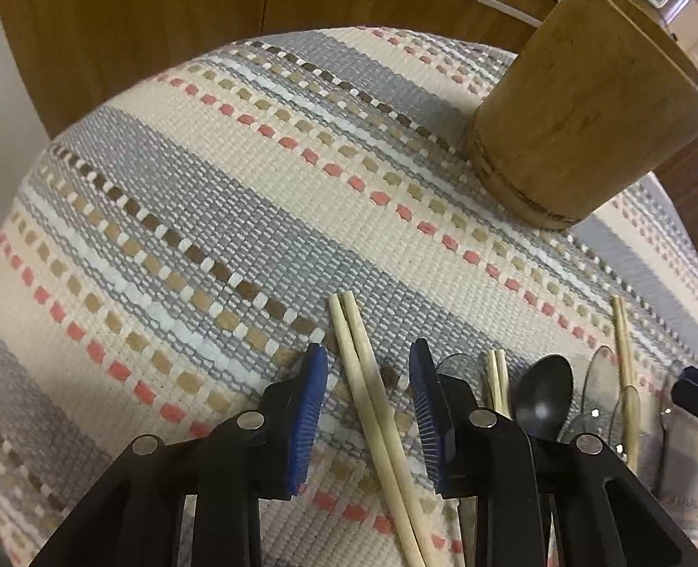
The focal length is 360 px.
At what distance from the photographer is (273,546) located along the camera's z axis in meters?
0.106

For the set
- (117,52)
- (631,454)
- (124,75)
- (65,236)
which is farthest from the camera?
(124,75)

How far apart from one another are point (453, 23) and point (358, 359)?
16.00 inches

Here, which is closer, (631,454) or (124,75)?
(631,454)

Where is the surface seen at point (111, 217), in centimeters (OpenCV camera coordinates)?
(-10.5, -2.8, 13.0)

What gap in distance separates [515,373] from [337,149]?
138 mm

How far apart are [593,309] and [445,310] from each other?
0.344ft

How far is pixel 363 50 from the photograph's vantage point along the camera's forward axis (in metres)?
0.197

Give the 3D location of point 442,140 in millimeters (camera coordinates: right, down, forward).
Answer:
(53, -81, 185)

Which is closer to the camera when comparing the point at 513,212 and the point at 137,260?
the point at 137,260

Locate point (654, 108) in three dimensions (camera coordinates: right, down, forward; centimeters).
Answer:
(11.7, -6.6, 8.6)

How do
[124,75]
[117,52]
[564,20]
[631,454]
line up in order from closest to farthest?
1. [564,20]
2. [631,454]
3. [117,52]
4. [124,75]

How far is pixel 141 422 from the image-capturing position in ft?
0.359

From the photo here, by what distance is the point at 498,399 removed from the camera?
0.138 m

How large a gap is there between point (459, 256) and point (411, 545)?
0.132 metres

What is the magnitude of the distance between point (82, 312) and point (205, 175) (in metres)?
0.081

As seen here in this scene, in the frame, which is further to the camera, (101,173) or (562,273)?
(562,273)

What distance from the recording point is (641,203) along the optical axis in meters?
0.230

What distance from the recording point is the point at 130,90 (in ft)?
0.508

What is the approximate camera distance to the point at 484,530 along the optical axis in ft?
0.158

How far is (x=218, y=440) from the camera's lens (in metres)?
0.072

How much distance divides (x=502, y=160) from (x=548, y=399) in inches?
4.71

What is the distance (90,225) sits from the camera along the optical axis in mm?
126
